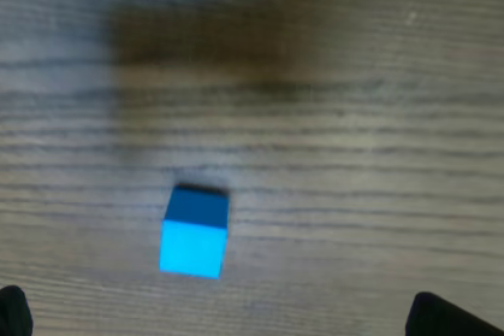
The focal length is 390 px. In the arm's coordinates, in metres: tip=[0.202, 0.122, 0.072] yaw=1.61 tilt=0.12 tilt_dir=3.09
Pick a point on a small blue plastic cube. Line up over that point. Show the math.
Small blue plastic cube: at (194, 239)
Where the gripper would land: (230, 164)
Offset right in the image ~ -0.015 m
Offset up in the image ~ -0.023 m
Image right, in the arm's axes = (cos(yaw), sin(yaw)) = (cos(1.61), sin(1.61)) = (-0.039, 0.999)
Image up, in the arm's axes = (-sin(yaw), cos(yaw)) = (-0.999, -0.039)
Move = offset right * image right + offset up * image up = -0.015 * (-0.039, 0.999) + (-0.023) * (-0.999, -0.039) = (0.024, -0.014) m
New position = tip + move = (0.202, 0.122) + (0.024, -0.014) = (0.226, 0.108) m
Distance to move = sqrt(0.024**2 + (-0.014)**2) = 0.028 m
Already lined up (within 0.02 m)? 0.028 >= 0.02, so no
